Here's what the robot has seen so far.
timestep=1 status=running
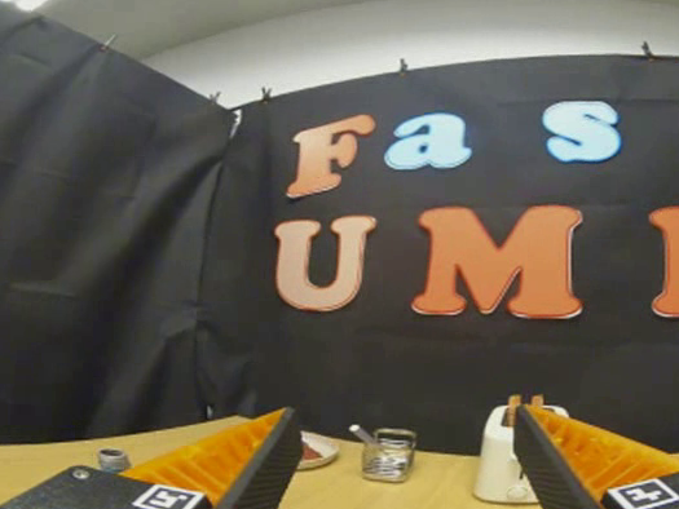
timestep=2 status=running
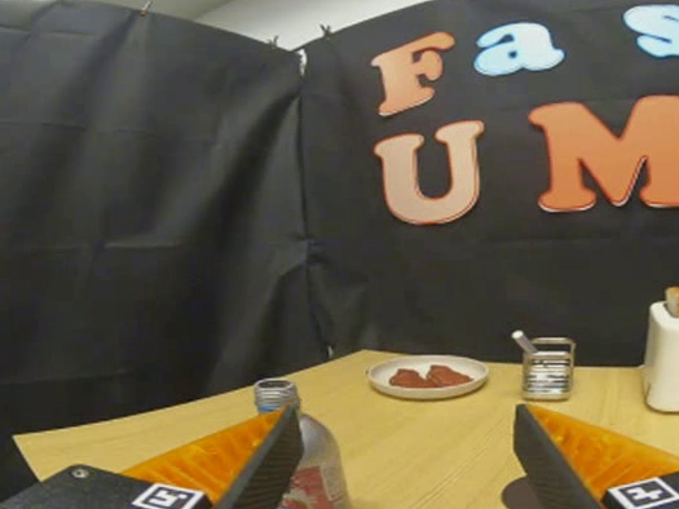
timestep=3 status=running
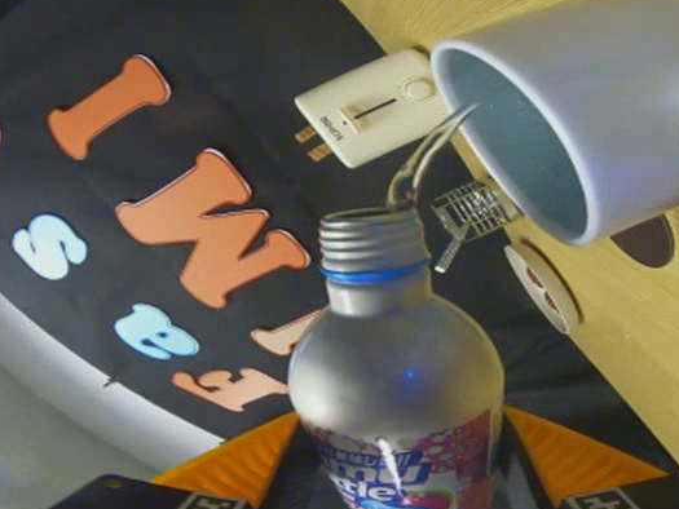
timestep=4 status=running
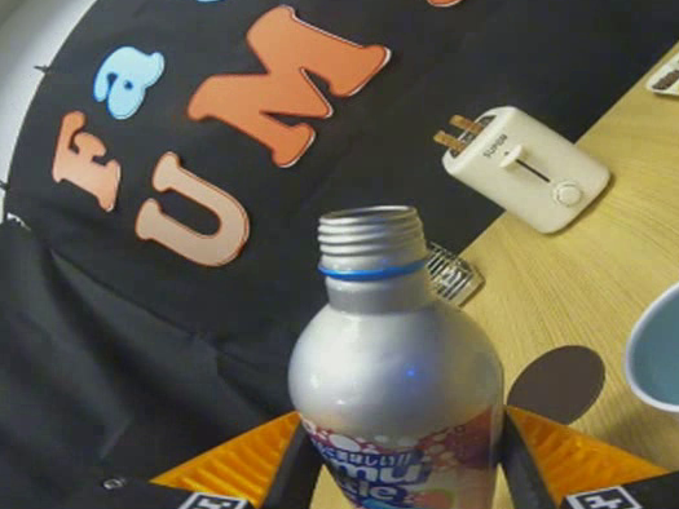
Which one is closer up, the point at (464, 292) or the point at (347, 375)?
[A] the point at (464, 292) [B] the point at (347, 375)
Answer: [B] the point at (347, 375)
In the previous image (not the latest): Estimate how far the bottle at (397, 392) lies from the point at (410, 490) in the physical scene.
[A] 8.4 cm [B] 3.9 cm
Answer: [B] 3.9 cm
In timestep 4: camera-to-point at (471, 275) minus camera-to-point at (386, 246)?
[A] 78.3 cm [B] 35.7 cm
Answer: [B] 35.7 cm
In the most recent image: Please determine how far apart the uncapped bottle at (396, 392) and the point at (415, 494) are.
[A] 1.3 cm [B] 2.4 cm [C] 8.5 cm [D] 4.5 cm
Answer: [D] 4.5 cm
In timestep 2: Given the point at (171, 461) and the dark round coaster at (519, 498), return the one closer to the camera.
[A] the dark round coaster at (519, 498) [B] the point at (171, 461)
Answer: [B] the point at (171, 461)
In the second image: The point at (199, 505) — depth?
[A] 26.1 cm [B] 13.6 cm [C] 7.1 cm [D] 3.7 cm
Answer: [C] 7.1 cm
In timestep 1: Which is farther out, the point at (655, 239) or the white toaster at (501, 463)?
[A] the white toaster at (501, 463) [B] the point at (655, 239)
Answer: [B] the point at (655, 239)
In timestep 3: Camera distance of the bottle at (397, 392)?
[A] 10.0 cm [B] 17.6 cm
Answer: [A] 10.0 cm
